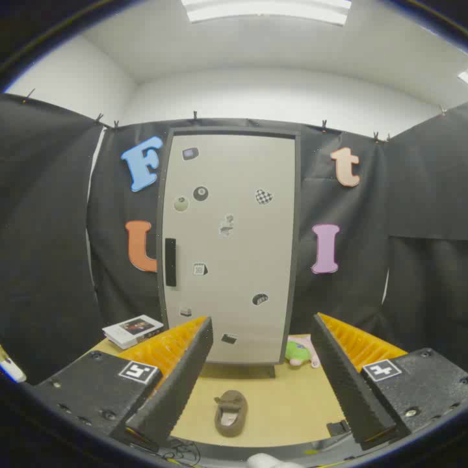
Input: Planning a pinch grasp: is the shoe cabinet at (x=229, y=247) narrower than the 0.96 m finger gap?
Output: Yes
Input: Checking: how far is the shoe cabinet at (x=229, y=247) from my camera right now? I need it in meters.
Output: 0.554 m
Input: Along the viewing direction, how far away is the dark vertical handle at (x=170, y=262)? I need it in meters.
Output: 0.548 m
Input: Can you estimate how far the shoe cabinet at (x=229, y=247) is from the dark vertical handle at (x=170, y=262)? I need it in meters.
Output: 0.176 m
